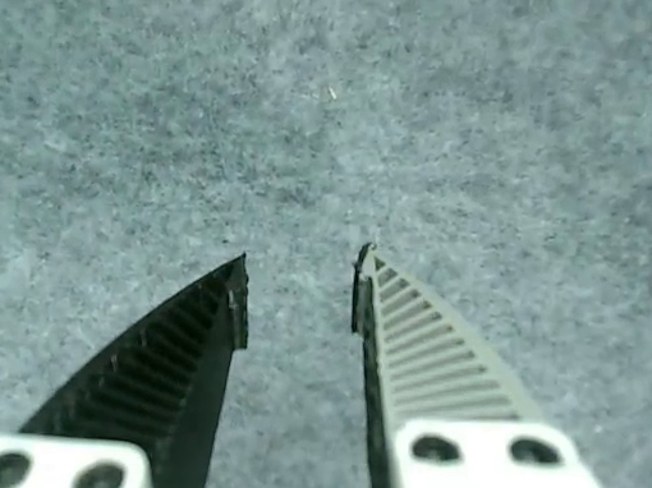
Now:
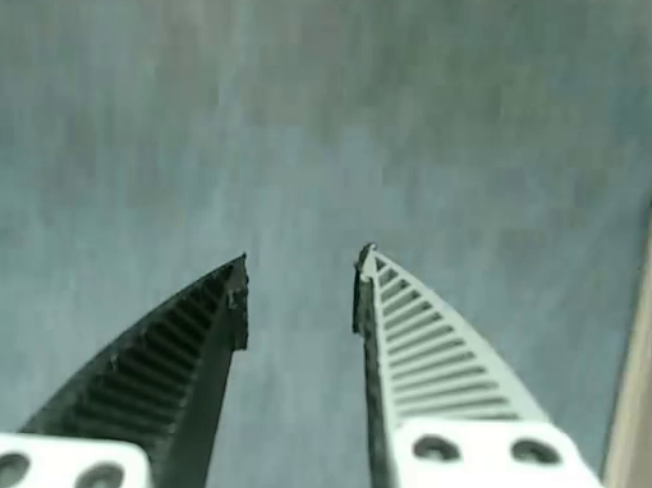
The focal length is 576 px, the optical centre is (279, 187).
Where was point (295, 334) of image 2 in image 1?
[356, 81]
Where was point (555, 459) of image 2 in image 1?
on the gripper
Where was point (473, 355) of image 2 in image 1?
on the gripper
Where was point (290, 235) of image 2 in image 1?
out of view
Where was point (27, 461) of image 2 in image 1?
on the gripper
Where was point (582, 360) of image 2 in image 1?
out of view
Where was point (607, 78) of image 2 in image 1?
out of view
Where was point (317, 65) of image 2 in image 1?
out of view
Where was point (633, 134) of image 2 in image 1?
out of view
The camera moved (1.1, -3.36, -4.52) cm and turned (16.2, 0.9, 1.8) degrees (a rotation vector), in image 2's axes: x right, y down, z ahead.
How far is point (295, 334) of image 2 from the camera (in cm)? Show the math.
Same point in image 1: (356, 81)
Lens distortion: small
With the camera's turn undone = (356, 81) rotated by (-16.2, -0.9, -1.8) degrees = (345, 243)
Parallax in y = 243 - 334 = -91 px
Pixels from centre = 243 - 187 = 56 px
Depth = (focal length * move down - pixels from centre * move ahead) / parallax = (576 * (-3.36) - 56 * (-4.52)) / (-91) = (-1935.36 - (-253.12)) / (-91) = -1682.24 / (-91) = 18.5 cm
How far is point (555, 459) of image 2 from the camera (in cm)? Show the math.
Same point in image 1: it moves with the camera, so can't triangulate
Depth by eye: about 7.3 cm
